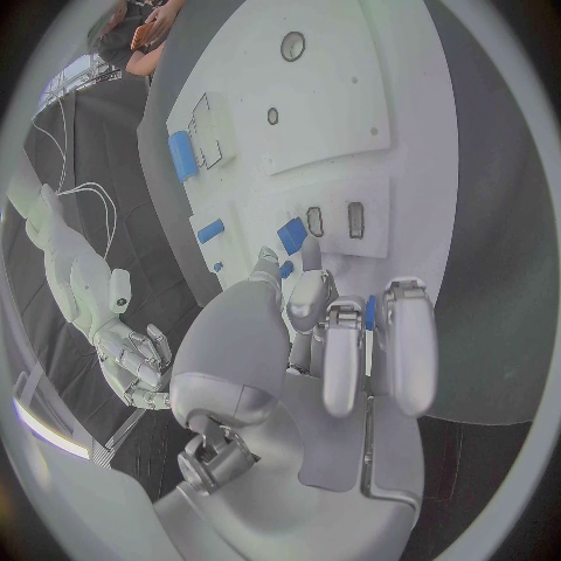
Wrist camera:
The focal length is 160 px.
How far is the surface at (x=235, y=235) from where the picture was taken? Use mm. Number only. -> 208
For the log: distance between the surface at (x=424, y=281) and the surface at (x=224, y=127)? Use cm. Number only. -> 23.5
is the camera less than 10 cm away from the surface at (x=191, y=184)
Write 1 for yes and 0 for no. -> 0
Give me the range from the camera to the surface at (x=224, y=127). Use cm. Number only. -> 13.9
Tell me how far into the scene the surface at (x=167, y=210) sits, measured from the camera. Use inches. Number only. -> 15.1
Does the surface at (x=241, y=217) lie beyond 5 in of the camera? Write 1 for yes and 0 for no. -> 1
